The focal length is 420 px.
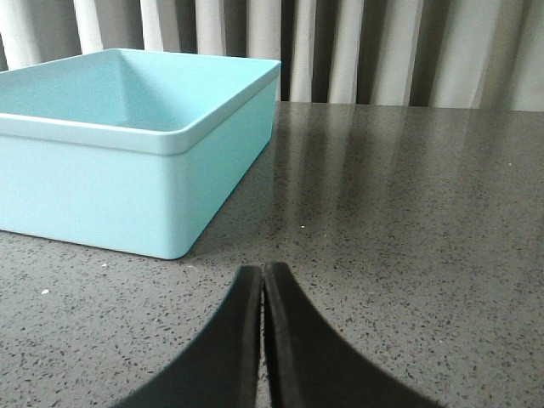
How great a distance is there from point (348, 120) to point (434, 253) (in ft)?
1.184

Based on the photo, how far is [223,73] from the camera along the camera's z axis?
54.9 cm

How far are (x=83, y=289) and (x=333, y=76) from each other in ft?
1.910

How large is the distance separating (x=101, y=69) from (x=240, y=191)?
0.275 m

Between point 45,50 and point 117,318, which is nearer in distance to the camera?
point 117,318

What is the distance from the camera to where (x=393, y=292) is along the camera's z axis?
284mm

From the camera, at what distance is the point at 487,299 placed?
0.281m

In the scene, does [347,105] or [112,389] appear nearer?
[112,389]

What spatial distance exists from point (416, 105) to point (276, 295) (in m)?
0.719

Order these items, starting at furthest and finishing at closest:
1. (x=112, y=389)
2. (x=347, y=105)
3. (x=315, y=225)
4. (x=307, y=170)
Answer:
1. (x=347, y=105)
2. (x=307, y=170)
3. (x=315, y=225)
4. (x=112, y=389)

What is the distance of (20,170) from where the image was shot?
0.294 m

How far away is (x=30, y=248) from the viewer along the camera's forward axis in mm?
319

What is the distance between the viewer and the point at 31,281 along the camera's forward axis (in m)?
0.286

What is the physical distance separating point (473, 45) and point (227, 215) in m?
0.549

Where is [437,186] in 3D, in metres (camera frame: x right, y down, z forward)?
(0.172, 0.001, 0.436)

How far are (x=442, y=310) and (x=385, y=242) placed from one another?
0.078 meters

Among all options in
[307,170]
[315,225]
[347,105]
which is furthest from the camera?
[347,105]

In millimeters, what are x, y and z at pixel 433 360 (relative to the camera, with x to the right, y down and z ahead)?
(90, 99, 236)

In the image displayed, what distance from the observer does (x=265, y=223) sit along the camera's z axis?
36.1 centimetres

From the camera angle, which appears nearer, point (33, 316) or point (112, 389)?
point (112, 389)

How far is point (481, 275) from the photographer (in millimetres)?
303

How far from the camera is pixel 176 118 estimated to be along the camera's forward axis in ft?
1.946

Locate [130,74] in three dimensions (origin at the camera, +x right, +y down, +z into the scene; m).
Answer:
(-0.196, -0.153, 0.578)
